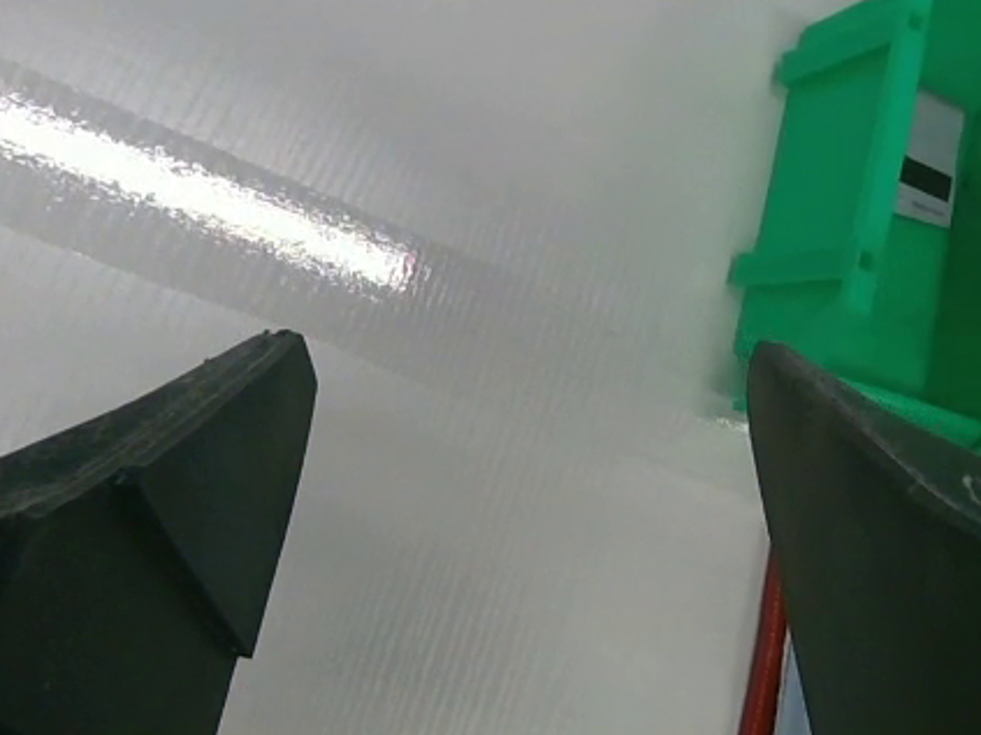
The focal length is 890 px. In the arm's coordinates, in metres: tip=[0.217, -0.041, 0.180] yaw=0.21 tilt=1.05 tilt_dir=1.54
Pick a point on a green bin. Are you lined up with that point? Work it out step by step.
Green bin: pixel (928, 260)
Where the gripper would land if lowered vertically: (342, 355)
Error right in the picture ~ 0.265 m
Error up in the picture ~ 0.046 m
Picture right, in the arm's axes = (cos(yaw), sin(yaw)) = (cos(0.21), sin(0.21)) = (0.978, 0.208)
Picture up, in the arm's axes = (-sin(yaw), cos(yaw)) = (-0.208, 0.978)
Move = error right * picture right + error up * picture up = 0.265 * (0.978, 0.208) + 0.046 * (-0.208, 0.978) = (0.250, 0.100) m
Target = tip + move = (0.217, -0.041) + (0.250, 0.100) = (0.467, 0.059) m
Length of the move = sqrt(0.250**2 + 0.100**2) = 0.269 m
Lined up (within 0.02 m)? 0.269 >= 0.02, so no
